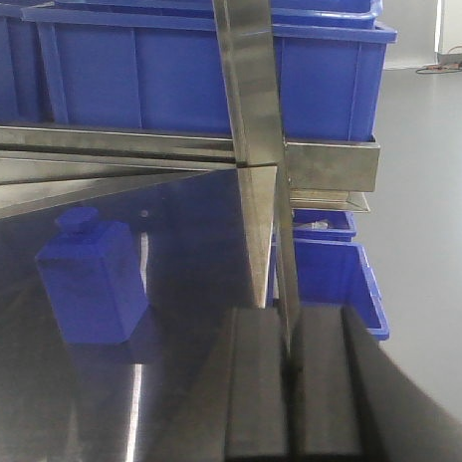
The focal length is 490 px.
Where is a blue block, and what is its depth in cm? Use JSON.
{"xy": [89, 265], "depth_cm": 31.2}
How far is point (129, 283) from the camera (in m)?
0.339
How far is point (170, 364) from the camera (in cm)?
29.3
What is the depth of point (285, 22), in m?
0.640
